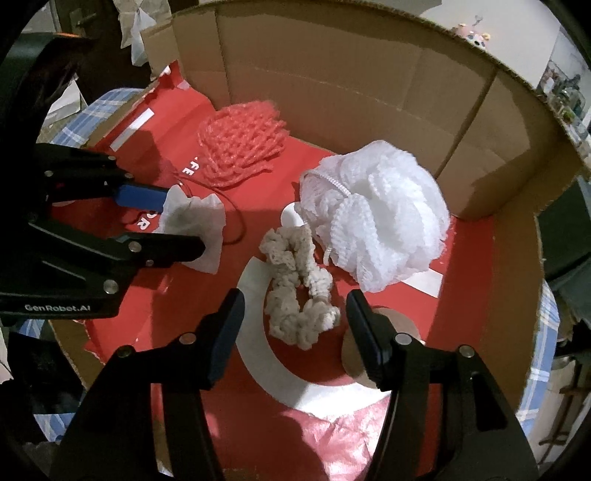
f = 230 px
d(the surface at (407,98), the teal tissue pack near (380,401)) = not in this picture
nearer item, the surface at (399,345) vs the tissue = the surface at (399,345)
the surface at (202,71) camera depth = 0.18 m
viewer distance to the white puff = 0.11 m
